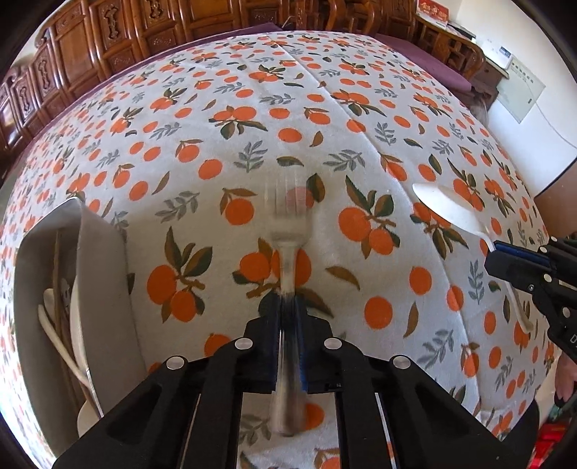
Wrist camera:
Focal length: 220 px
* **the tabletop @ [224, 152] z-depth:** 0.17 meters.
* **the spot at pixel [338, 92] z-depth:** 0.22 meters.
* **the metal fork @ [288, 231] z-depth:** 0.15 meters.
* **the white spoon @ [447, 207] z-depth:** 0.11 meters.
